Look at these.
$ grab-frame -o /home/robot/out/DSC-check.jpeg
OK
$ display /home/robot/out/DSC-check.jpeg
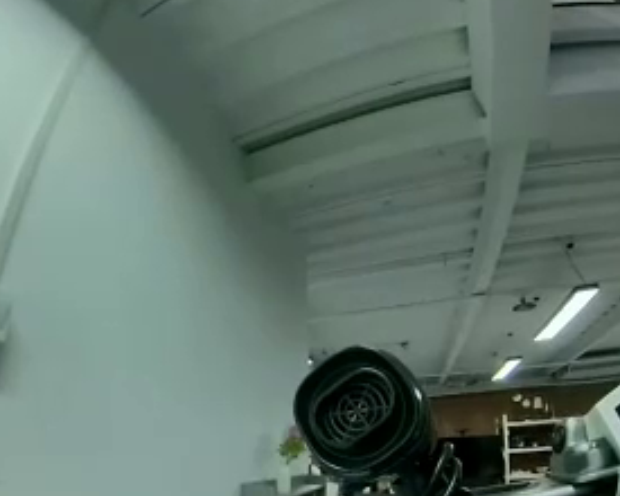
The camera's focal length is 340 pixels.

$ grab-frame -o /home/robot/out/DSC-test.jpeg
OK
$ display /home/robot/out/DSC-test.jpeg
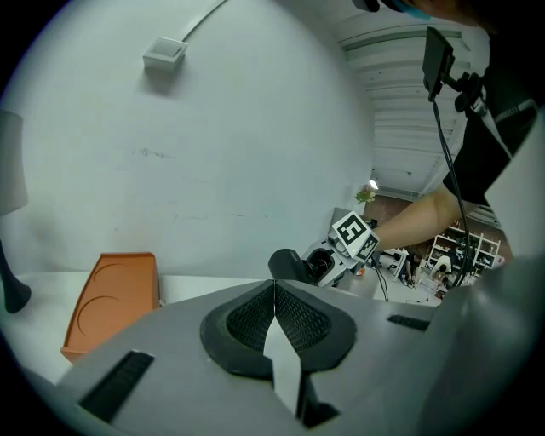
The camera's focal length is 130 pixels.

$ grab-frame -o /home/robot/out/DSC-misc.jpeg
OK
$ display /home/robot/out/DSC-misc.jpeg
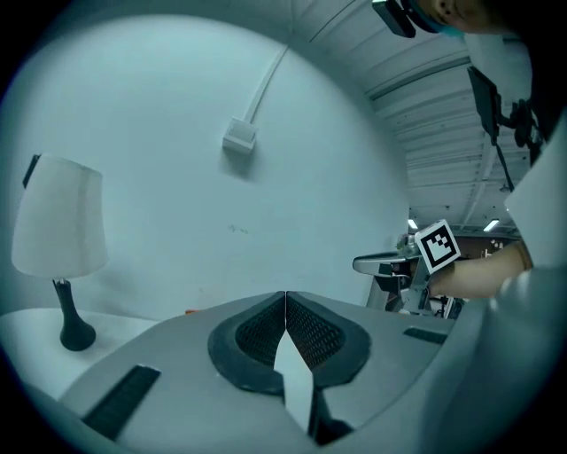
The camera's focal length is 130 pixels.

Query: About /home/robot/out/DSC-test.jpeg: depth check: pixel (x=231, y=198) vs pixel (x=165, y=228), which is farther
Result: Pixel (x=231, y=198).
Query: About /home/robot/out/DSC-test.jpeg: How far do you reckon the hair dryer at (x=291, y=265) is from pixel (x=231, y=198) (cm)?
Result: Approximately 26 cm.
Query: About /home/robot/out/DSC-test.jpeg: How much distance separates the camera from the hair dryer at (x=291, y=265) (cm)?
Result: Approximately 24 cm.
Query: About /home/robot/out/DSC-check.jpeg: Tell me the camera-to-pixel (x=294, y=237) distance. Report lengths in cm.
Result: Approximately 242 cm.
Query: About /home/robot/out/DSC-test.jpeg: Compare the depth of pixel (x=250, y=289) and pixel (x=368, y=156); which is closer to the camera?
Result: Pixel (x=250, y=289).
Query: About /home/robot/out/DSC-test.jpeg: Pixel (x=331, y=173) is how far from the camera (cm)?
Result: Approximately 70 cm.
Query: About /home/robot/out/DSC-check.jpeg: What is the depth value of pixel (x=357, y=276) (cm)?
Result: Approximately 308 cm.
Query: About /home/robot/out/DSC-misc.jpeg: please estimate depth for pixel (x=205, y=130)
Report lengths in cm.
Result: Approximately 31 cm.
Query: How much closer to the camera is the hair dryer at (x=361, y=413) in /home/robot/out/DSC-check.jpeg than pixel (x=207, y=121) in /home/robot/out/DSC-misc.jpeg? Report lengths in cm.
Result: 15 cm.
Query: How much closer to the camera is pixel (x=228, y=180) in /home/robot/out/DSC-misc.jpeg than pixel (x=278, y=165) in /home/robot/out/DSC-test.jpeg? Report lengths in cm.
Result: 9 cm.
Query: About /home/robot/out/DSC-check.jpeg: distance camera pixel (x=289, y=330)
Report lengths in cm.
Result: Approximately 189 cm.
